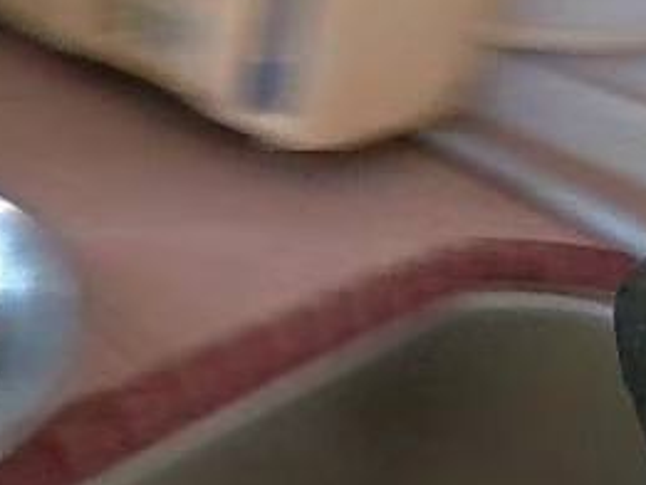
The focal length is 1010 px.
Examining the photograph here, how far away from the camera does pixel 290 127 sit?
35.6 centimetres

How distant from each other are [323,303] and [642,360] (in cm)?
22.2

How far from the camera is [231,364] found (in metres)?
0.28

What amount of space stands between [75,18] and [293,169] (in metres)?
0.11

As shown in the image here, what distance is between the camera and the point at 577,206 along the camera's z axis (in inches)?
15.87

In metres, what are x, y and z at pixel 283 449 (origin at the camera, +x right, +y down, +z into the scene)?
(-0.013, 0.064, 0.306)

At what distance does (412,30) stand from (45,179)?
14.9 cm

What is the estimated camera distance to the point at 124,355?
10.63 inches

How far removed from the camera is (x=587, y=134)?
45.9 cm

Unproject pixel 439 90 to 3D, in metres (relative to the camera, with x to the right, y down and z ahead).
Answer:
(0.047, -0.064, 0.416)

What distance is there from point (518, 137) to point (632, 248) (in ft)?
0.35

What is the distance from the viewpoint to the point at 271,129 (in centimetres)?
36.0

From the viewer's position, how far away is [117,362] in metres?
0.27

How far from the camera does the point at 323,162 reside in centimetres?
40.8

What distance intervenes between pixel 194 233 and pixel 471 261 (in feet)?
0.34

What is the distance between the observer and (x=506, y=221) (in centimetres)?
39.3

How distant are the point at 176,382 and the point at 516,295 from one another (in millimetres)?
147

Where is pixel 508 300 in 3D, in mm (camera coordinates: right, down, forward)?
(66, 21, 362)
